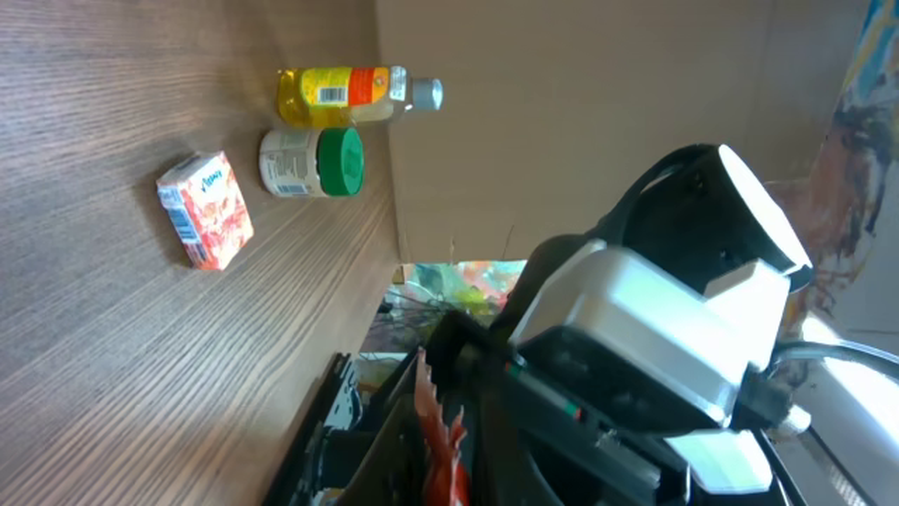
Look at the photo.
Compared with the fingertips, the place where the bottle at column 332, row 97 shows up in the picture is higher.
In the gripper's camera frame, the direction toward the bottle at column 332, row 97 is up.
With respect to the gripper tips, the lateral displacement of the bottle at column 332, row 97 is 12 centimetres left.
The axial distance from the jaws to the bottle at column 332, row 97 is 40 centimetres.
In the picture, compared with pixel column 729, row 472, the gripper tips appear higher.
